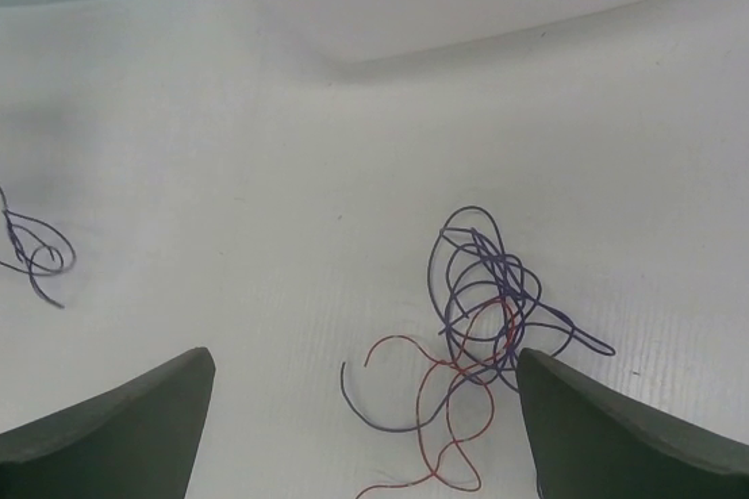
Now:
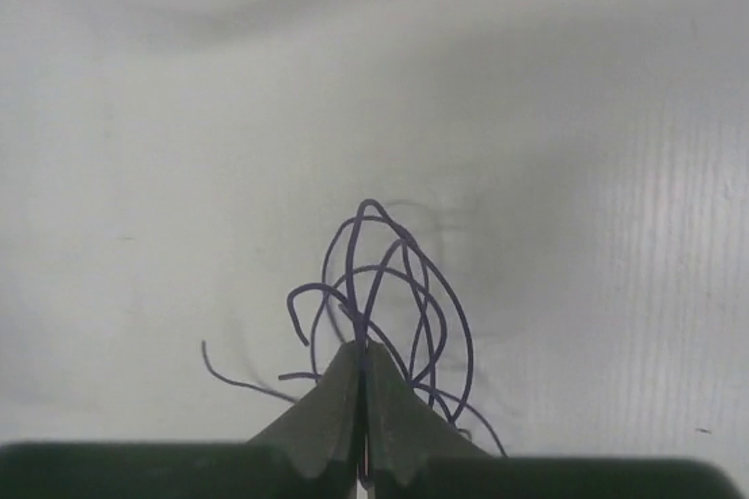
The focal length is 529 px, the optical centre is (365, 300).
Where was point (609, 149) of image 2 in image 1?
[588, 178]
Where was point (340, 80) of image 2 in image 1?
[424, 115]
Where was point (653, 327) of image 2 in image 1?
[607, 295]
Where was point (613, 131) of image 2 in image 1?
[592, 168]
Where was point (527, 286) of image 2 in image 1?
[526, 259]
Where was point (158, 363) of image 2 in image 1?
[235, 293]
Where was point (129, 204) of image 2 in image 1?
[249, 174]
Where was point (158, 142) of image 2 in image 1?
[286, 136]
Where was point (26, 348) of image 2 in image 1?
[123, 272]
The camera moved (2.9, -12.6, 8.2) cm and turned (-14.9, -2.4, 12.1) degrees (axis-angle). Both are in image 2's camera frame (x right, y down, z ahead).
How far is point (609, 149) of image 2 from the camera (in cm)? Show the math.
In image 1: (588, 178)
Lens distortion: small
With the camera's turn undone = (588, 178) rotated by (14.9, 2.4, -12.1) degrees = (592, -38)
Shift in y = -38 - 149 = -187 px
Pixels from centre = -38 - 300 = -338 px
Depth = (focal length · move down - pixels from centre · move ahead) / shift = (529 · (-12.6) - (-338) · 8.2) / (-187) = (-6665.4 - (-2771.6)) / (-187) = -3893.8 / (-187) = 20.8 cm
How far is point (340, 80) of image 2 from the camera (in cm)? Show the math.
In image 1: (424, 115)
Lens distortion: small
With the camera's turn undone = (424, 115) rotated by (14.9, 2.4, -12.1) degrees = (394, -72)
Shift in y = -72 - 80 = -152 px
Pixels from centre = -72 - 300 = -372 px
Depth = (focal length · move down - pixels from centre · move ahead) / shift = (529 · (-12.6) - (-372) · 8.2) / (-152) = (-6665.4 - (-3050.4)) / (-152) = -3615 / (-152) = 23.8 cm
